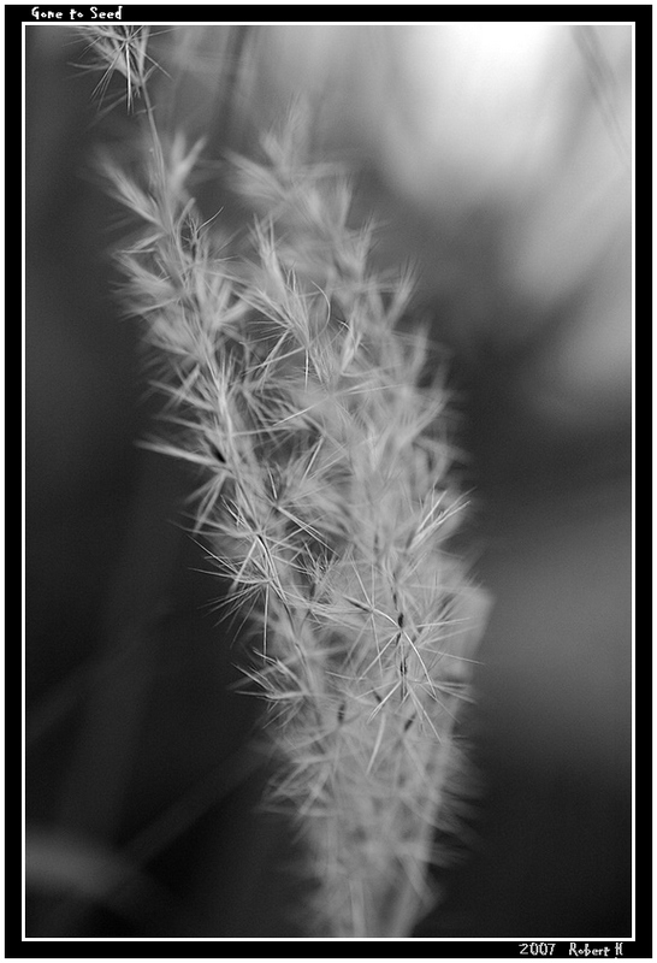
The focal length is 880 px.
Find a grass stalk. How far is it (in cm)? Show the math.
Location: (314, 495)
Edge pixels: (141, 33), (415, 921)
Apparent size = √((415 - 141)² + (921 - 33)²) = 929 px
Actual size ≈ 14.0 cm
Distance from the camera = focal length · actual size / apparent size = 880 · 14.0 / 929 = 13.3 cm
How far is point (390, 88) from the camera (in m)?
0.19
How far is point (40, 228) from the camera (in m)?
0.18
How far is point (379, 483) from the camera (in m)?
0.12
